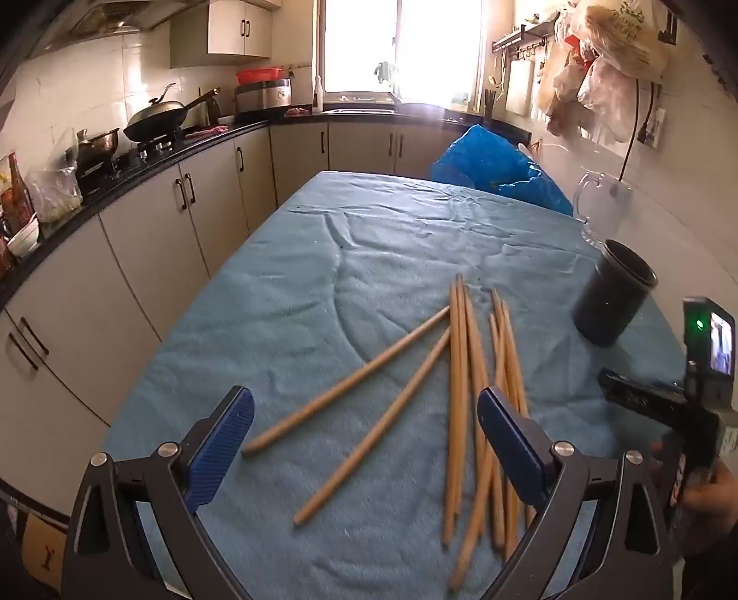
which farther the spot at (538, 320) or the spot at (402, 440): The spot at (538, 320)
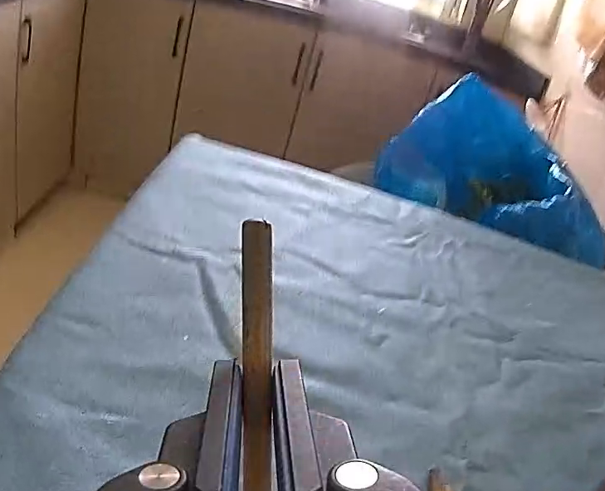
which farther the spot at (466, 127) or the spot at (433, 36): The spot at (433, 36)
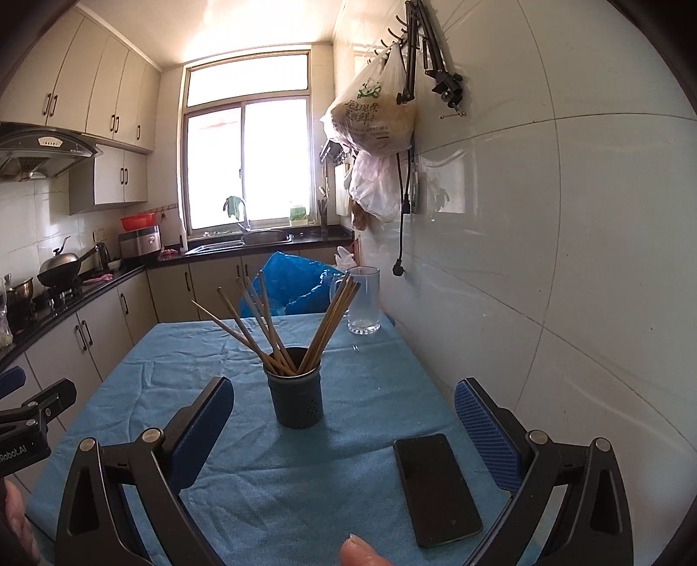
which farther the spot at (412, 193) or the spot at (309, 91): The spot at (309, 91)
